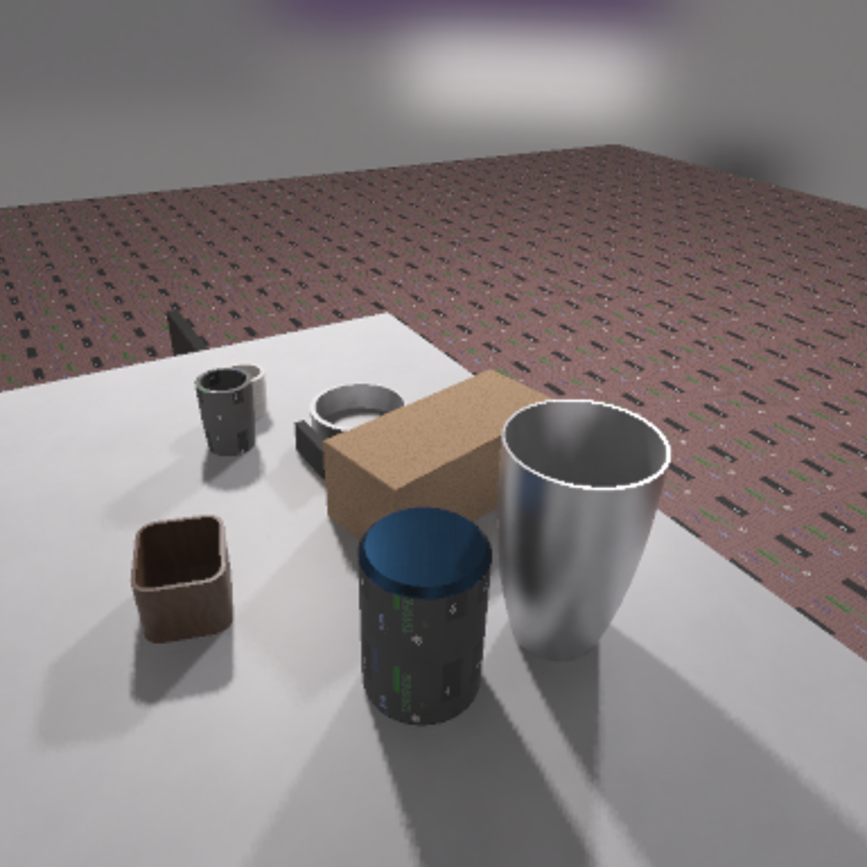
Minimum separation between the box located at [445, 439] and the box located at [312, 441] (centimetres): 4 cm
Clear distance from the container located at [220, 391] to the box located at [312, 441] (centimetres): 4 cm
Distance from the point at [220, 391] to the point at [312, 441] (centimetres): 9 cm
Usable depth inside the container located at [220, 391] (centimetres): 6 cm
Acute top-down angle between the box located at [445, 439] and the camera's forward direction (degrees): 46°
